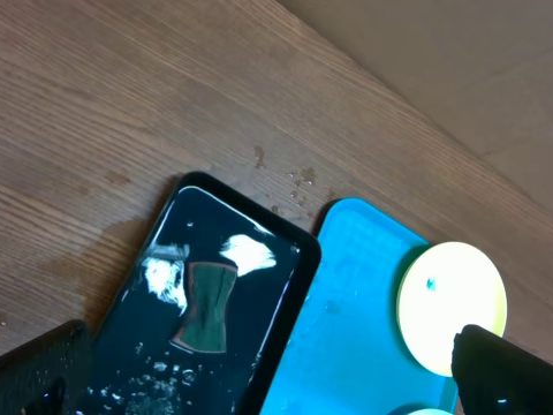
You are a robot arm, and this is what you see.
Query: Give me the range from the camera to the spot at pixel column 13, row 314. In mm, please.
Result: About 341 mm.
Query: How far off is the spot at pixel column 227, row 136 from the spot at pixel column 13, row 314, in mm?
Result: My estimate is 285 mm.
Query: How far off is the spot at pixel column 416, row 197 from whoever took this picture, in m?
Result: 0.574 m from the camera.
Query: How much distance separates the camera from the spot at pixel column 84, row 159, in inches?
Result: 15.1 in or so.
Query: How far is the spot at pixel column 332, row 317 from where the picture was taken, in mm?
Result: 481 mm from the camera.
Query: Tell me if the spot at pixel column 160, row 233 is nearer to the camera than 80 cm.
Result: yes
